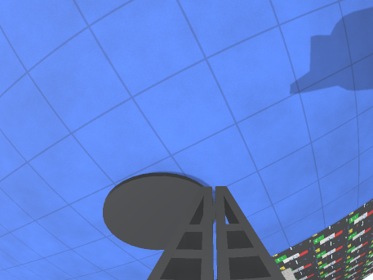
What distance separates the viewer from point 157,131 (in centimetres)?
15.9

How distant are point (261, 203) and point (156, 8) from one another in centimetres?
17.8

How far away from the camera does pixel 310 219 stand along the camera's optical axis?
239 millimetres

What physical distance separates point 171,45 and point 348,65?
0.13 m

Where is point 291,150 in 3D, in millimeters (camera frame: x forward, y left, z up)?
(182, -82, -9)

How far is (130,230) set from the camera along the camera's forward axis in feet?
0.67

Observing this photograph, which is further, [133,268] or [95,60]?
[133,268]

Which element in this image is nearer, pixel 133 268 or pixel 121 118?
pixel 121 118

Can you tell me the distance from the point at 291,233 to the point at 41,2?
0.30 metres

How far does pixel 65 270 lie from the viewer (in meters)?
0.24

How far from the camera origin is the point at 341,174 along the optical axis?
20.8cm

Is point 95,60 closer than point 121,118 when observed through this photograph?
Yes

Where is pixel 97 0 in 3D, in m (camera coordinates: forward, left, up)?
(0.113, 0.050, 0.073)

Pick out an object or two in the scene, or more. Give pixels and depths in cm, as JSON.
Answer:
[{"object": "coaster", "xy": [150, 208], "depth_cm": 19.0}]

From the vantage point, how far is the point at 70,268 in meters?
0.24

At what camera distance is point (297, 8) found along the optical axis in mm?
124

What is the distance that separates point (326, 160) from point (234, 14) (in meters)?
0.15

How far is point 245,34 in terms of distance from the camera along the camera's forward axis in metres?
0.13
